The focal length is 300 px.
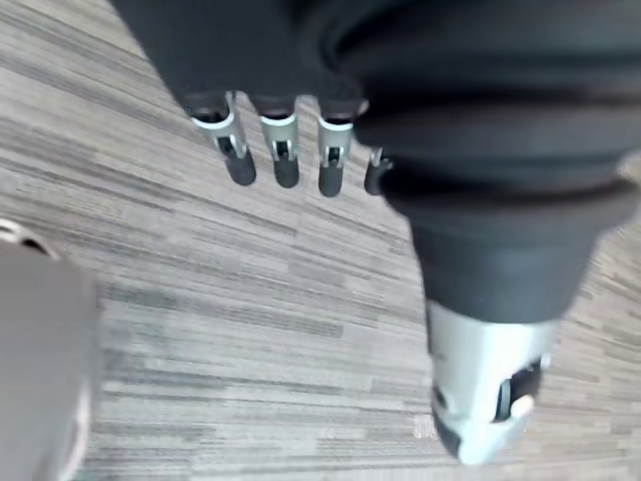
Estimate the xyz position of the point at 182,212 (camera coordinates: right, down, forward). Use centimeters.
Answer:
(-25.9, -6.8, 54.0)

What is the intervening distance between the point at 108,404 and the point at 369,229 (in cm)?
56.7

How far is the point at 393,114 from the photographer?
0.05 m

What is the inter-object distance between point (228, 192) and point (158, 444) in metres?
0.44

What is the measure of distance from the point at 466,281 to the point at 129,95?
0.65 meters

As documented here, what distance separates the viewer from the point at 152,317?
508 mm

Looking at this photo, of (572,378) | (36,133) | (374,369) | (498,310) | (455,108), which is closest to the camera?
(455,108)

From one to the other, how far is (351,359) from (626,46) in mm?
652

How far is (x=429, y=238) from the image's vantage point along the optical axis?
0.226 ft

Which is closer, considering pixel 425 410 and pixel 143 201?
pixel 143 201

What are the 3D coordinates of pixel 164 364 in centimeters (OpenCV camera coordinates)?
(-27.3, 19.0, 50.8)

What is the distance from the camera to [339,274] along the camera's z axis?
654 millimetres

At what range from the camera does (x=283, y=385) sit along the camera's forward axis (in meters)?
0.58

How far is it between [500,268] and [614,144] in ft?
0.10

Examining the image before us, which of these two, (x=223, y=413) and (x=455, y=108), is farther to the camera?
(x=223, y=413)

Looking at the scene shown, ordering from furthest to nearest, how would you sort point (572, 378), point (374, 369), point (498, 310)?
point (572, 378) → point (374, 369) → point (498, 310)

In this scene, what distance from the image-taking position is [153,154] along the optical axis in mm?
530

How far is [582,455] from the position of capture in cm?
90.3

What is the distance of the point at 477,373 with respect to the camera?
0.07m

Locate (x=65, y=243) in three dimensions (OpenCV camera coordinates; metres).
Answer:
(-0.408, -0.012, 0.471)

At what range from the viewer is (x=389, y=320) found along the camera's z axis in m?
0.69

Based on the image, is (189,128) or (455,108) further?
(189,128)

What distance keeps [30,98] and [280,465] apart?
2.457 feet
